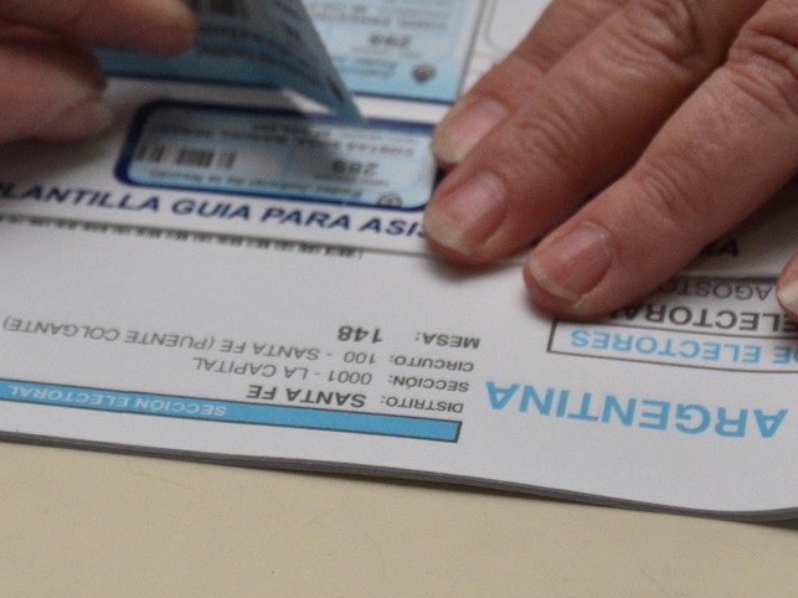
What's the z-distance of the small printed label located at (277, 156) from the camera (cm)? Answer in JSON. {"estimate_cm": 40.9}
How far away from the viewer does the spot at (629, 336) sit (cm)? Answer in JSON. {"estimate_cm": 37.2}
Can you tell how far the spot at (711, 386) is from the camera (cm)? Answer in JSON. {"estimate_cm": 36.3}
